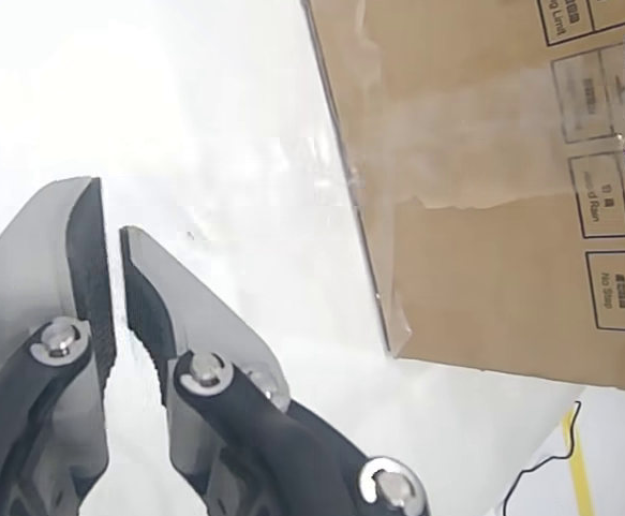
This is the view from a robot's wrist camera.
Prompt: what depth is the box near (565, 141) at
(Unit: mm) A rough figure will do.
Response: 232 mm

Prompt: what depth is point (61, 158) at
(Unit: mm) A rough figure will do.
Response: 178 mm

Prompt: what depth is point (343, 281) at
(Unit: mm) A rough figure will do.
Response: 299 mm

